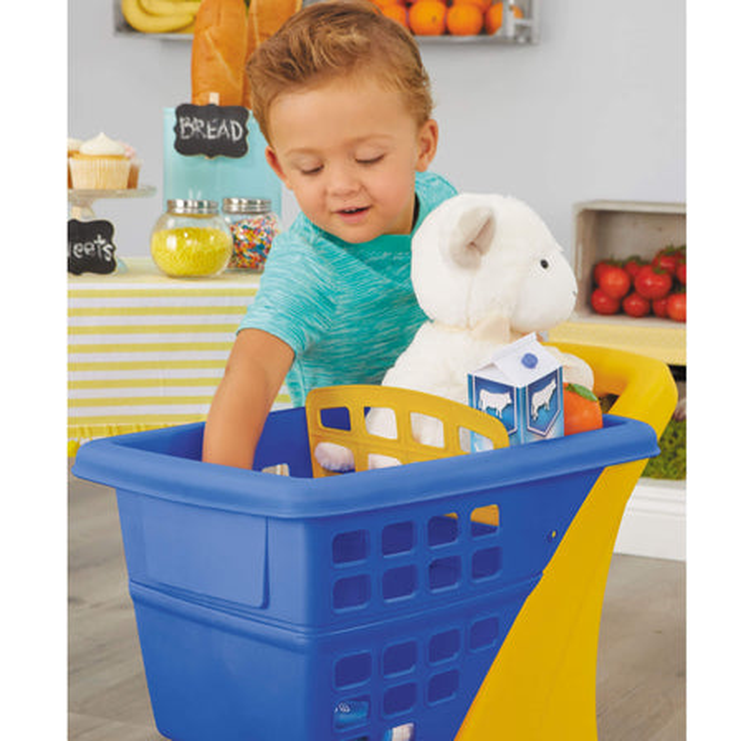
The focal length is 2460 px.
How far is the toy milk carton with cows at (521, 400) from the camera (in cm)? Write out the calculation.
Edges: (521, 338), (521, 444)
Physical size: about 11.1 cm
Size in pixels = 444 - 338 = 106 px
Distance from the camera = focal length * physical size / size in pixels = 2460 * 11.1 / 106 = 257.6 cm
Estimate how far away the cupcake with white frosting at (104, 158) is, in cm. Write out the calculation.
Edges: (67, 161), (132, 161)
Physical size: about 9.3 cm
Size in pixels = 132 - 67 = 65 px
Distance from the camera = focal length * physical size / size in pixels = 2460 * 9.3 / 65 = 352.0 cm
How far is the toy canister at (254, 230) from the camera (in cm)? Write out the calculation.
Edges: (249, 198), (249, 270)
Physical size: about 10.0 cm
Size in pixels = 270 - 198 = 72 px
Distance from the camera = focal length * physical size / size in pixels = 2460 * 10.0 / 72 = 341.7 cm
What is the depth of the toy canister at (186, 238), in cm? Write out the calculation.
Edges: (150, 238), (232, 238)
Physical size: about 11.0 cm
Size in pixels = 232 - 150 = 82 px
Distance from the camera = focal length * physical size / size in pixels = 2460 * 11.0 / 82 = 330.0 cm
